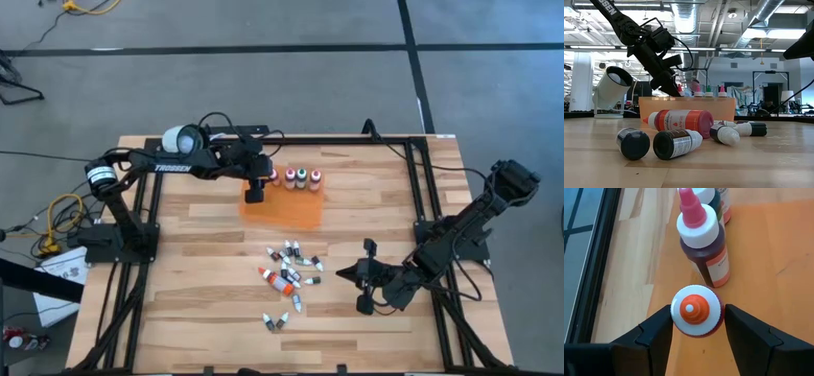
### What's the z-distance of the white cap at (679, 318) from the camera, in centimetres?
Approx. 9.3 centimeters

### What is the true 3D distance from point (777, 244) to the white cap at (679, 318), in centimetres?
Approx. 14.4 centimeters

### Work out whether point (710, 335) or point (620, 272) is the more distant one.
Point (620, 272)

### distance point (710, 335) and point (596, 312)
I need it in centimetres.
Approx. 14.6 centimeters

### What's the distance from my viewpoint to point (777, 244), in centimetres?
Approx. 18.0 centimeters

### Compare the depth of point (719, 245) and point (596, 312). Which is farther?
Point (596, 312)

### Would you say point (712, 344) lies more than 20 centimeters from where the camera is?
No

